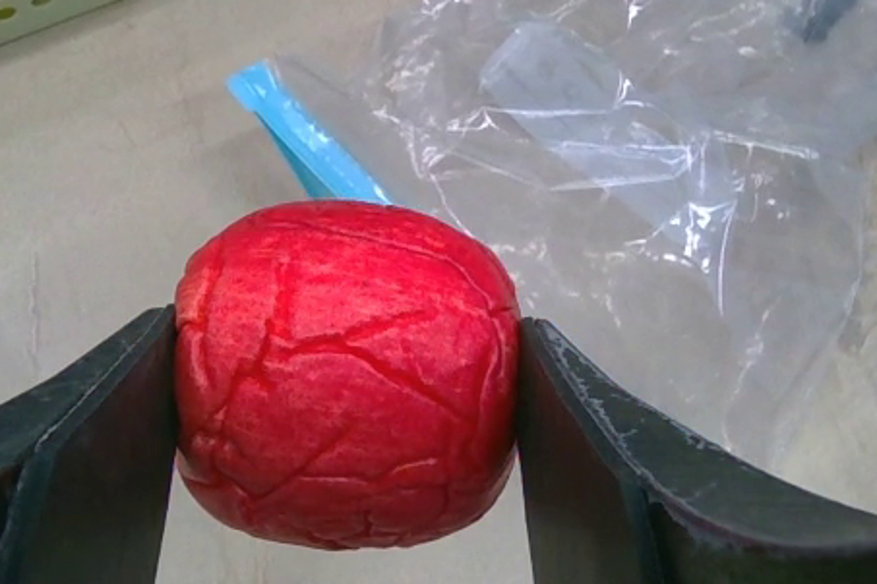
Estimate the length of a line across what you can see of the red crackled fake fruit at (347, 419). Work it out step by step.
True size ≈ 5.7 cm
Opposite edges: (347, 204), (347, 548)
Apparent size = 548 − 204 = 344 px
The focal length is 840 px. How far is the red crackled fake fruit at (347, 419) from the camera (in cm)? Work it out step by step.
Depth = focal length × true size ÷ apparent size = 840 × 5.7 ÷ 344 = 13.9 cm
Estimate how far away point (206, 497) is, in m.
0.136
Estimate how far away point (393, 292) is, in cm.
13.5
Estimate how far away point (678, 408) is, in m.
0.334
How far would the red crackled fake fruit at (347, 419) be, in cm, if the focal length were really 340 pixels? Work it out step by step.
Depth = focal length × true size ÷ apparent size = 340 × 5.7 ÷ 344 = 5.6 cm
